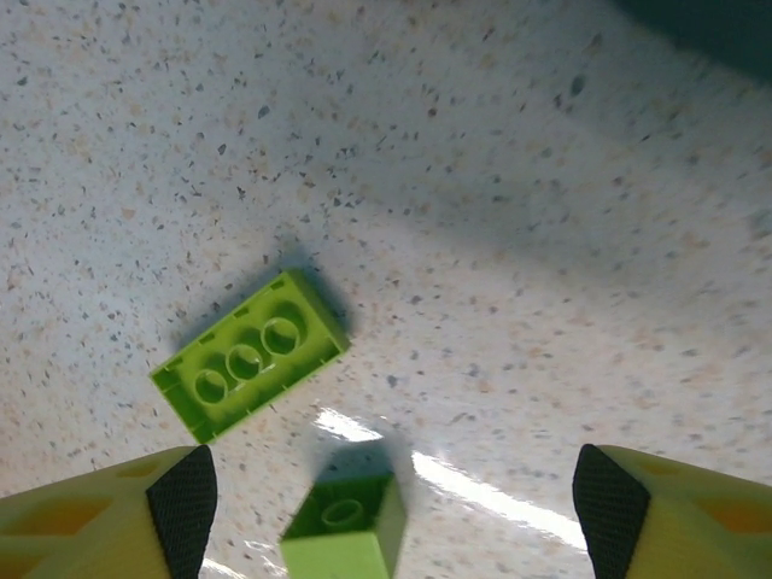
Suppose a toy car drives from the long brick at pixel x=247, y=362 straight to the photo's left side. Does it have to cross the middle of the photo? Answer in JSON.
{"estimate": "no"}
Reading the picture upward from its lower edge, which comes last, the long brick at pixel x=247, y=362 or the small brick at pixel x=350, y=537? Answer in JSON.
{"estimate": "the long brick"}
